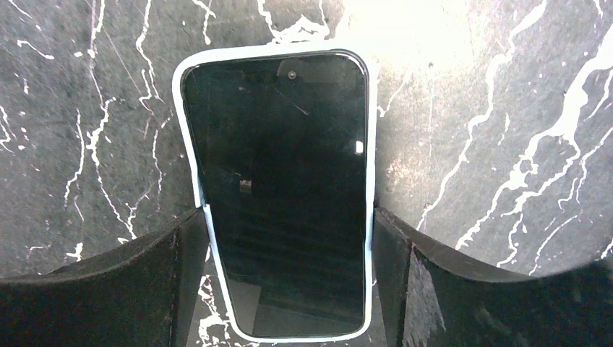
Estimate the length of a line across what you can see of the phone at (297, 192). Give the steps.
Physical span ~ 7.5 cm
Endpoints: (195, 199), (373, 188)
Span in the image = sqrt((373 - 195)**2 + (199 - 188)**2) = 178 px
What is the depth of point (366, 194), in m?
0.131
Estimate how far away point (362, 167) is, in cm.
12.6
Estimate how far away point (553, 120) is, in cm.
13.1
